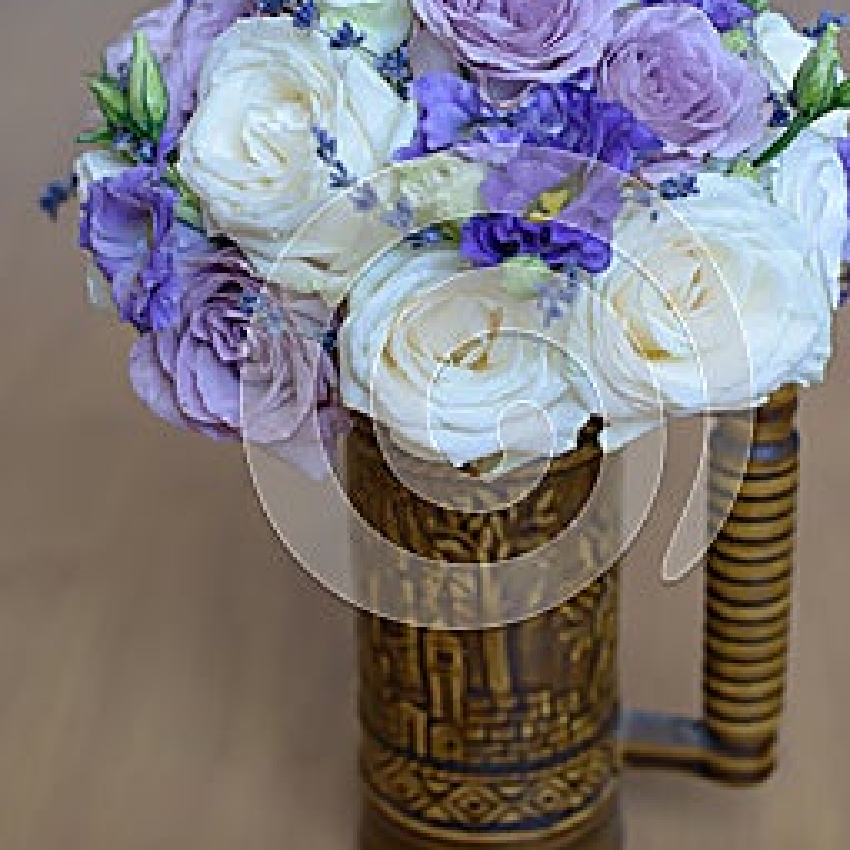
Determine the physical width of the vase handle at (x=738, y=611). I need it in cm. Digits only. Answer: 2.7
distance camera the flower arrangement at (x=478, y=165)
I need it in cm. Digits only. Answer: 104.1
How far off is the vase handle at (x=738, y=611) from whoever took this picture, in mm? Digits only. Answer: 1204
